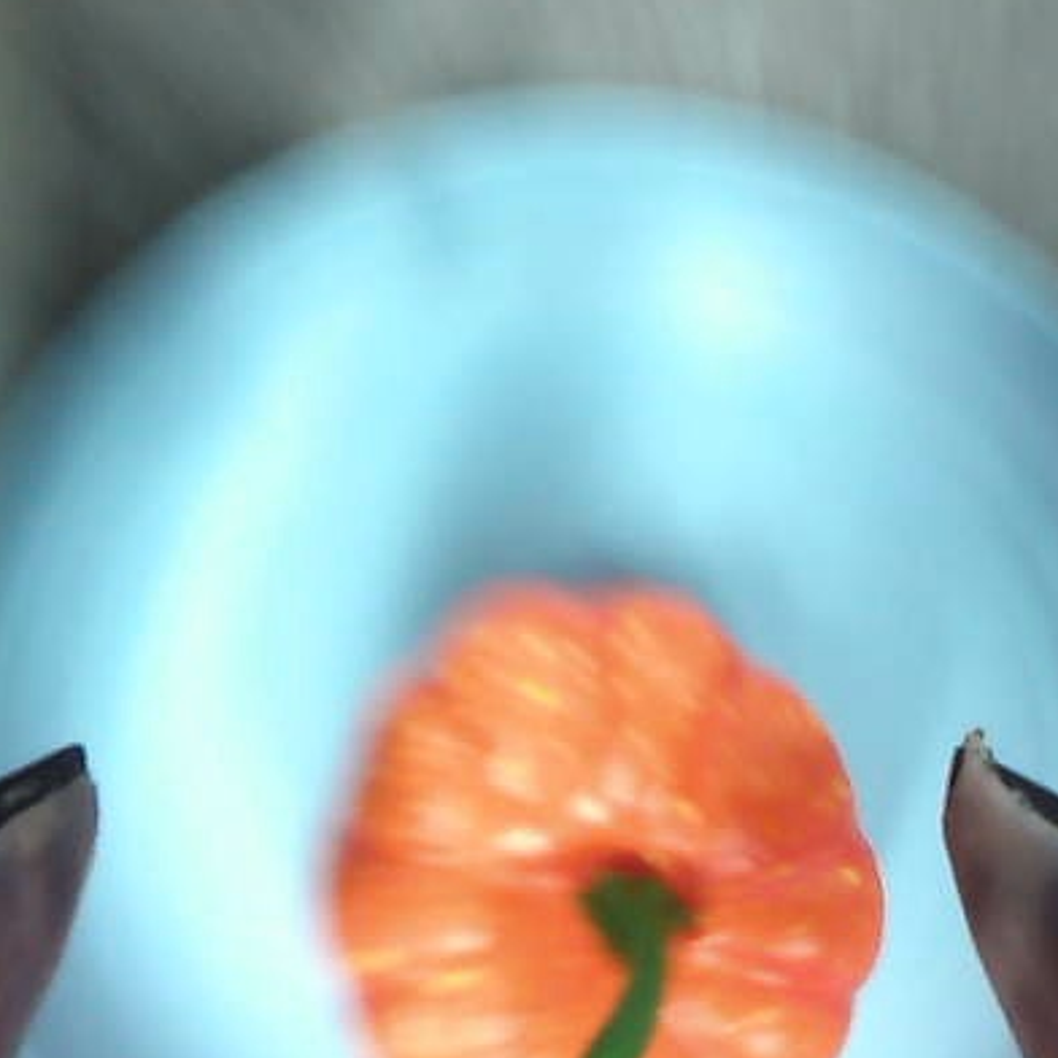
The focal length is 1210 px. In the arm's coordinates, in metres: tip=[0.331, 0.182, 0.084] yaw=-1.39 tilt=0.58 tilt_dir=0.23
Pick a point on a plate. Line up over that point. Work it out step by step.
Plate: pixel (589, 363)
Spot straight below the gripper: (527, 782)
Offset right in the picture ~ 0.010 m
Offset up in the picture ~ 0.074 m
Picture right, in the arm's axes = (cos(yaw), sin(yaw)) = (cos(-1.39), sin(-1.39)) = (0.180, -0.984)
Picture up, in the arm's axes = (-sin(yaw), cos(yaw)) = (0.984, 0.180)
Move = offset right * picture right + offset up * picture up = 0.010 * (0.180, -0.984) + 0.074 * (0.984, 0.180) = (0.075, 0.003) m
Goal = tip + move = (0.331, 0.182) + (0.075, 0.003) = (0.406, 0.185) m
Distance to move = sqrt(0.075**2 + 0.003**2) = 0.075 m
Lined up already (within 0.02 m)? 0.075 >= 0.02, so no
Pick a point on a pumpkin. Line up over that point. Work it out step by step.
Pumpkin: pixel (589, 848)
Spot straight below the gripper: (527, 782)
Offset right in the picture ~ 0.008 m
Offset up in the picture ~ -0.008 m
Picture right, in the arm's axes = (cos(yaw), sin(yaw)) = (cos(-1.39), sin(-1.39)) = (0.180, -0.984)
Picture up, in the arm's axes = (-sin(yaw), cos(yaw)) = (0.984, 0.180)
Move = offset right * picture right + offset up * picture up = 0.008 * (0.180, -0.984) + (-0.008) * (0.984, 0.180) = (-0.006, -0.009) m
Goal = tip + move = (0.331, 0.182) + (-0.006, -0.009) = (0.325, 0.173) m
Distance to move = sqrt((-0.006)**2 + (-0.009)**2) = 0.011 m
Lined up already (within 0.02 m)? 0.011 < 0.02, so yes
